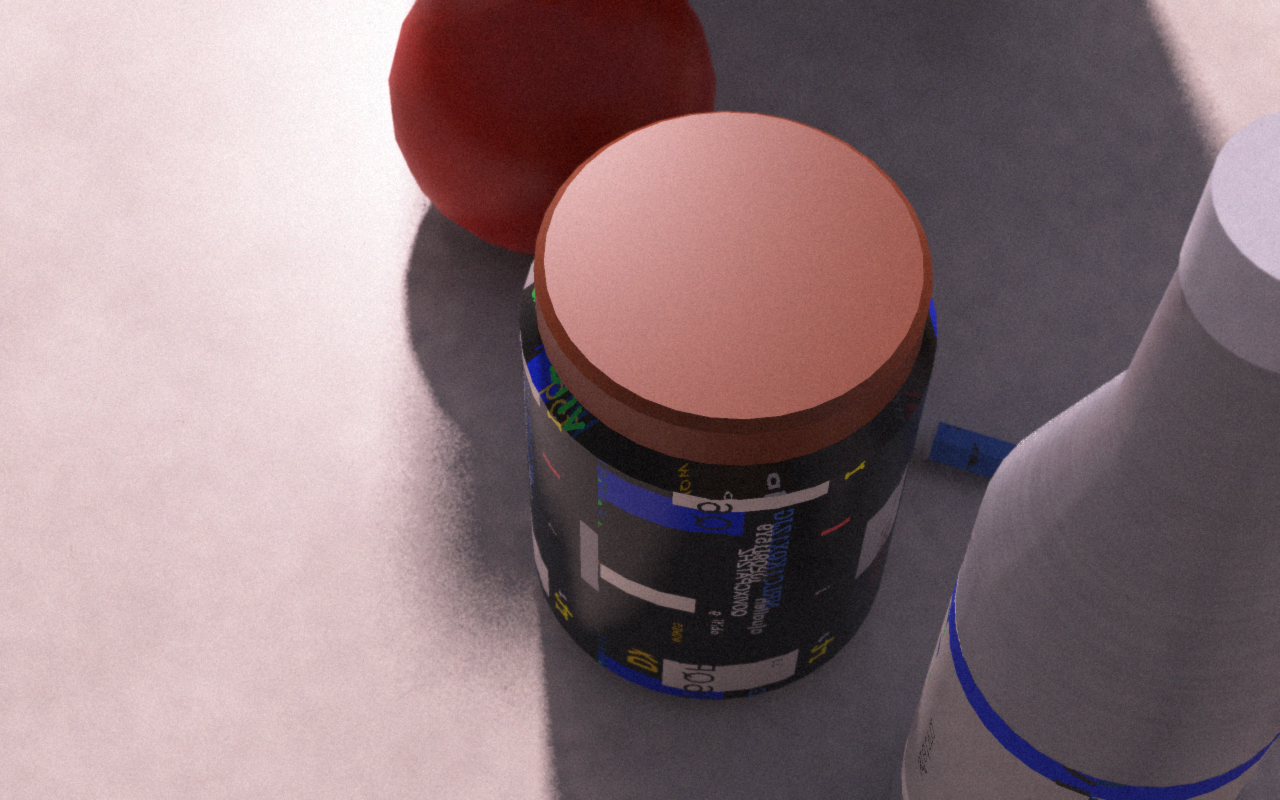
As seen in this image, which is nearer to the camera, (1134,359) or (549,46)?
(1134,359)

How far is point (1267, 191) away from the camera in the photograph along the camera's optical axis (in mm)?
255

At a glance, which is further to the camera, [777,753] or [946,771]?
[777,753]

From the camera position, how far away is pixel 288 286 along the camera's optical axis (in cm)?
52.8

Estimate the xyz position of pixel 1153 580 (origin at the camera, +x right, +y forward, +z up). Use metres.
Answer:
(0.075, 0.300, -0.026)

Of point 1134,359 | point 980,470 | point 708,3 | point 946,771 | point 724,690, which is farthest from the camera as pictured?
point 708,3

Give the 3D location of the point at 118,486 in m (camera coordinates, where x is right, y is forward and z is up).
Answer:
(-0.126, 0.496, -0.021)

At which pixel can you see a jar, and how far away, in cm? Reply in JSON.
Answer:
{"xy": [722, 398], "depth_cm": 37.4}

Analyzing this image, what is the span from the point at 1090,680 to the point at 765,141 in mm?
138

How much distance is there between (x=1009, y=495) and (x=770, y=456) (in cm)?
6.3

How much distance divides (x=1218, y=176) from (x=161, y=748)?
29.1cm

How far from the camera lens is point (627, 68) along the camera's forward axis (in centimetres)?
48.0

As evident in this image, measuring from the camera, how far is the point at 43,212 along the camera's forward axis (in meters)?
0.540

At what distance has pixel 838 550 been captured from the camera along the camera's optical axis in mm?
417

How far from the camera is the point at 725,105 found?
56.3cm

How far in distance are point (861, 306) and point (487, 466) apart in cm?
14.3

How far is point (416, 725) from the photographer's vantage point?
0.463 meters

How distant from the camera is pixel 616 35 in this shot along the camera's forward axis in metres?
0.481
